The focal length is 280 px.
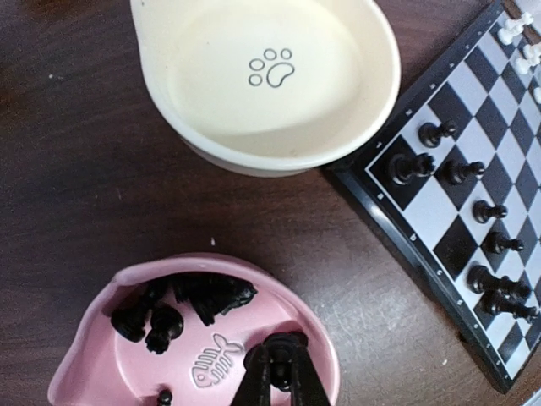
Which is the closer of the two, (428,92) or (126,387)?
(126,387)

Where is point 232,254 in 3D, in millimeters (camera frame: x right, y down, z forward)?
(-24, 23, 149)

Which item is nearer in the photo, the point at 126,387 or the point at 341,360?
the point at 126,387

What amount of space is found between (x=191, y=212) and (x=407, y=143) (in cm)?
12.7

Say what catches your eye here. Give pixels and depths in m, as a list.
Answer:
- pink bowl (92, 355): 0.105 m
- board (439, 207): 0.152 m

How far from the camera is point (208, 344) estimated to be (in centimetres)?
13.6

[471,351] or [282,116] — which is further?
[471,351]

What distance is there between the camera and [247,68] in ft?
0.458

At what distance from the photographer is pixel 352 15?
5.25 inches

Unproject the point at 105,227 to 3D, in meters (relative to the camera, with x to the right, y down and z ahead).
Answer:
(-0.096, 0.009, 0.137)

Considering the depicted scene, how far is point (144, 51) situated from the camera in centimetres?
10.1

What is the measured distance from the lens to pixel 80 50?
132 mm

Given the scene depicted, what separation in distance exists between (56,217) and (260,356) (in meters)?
0.140

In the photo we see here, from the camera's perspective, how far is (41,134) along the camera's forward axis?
0.129 metres

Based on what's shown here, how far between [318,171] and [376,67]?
6.7cm

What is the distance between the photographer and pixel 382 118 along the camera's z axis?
0.400ft

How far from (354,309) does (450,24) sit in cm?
24.2

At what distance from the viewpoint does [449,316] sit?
16.3cm
